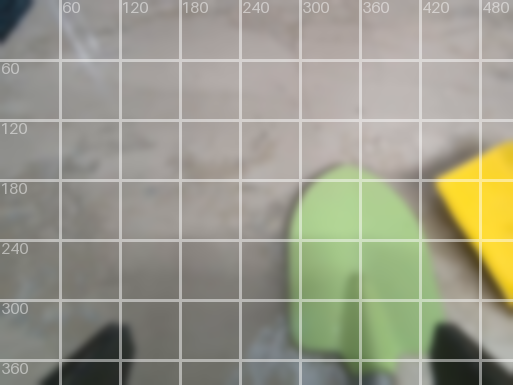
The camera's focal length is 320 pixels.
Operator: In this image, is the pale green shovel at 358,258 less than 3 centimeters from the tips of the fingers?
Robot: Nope
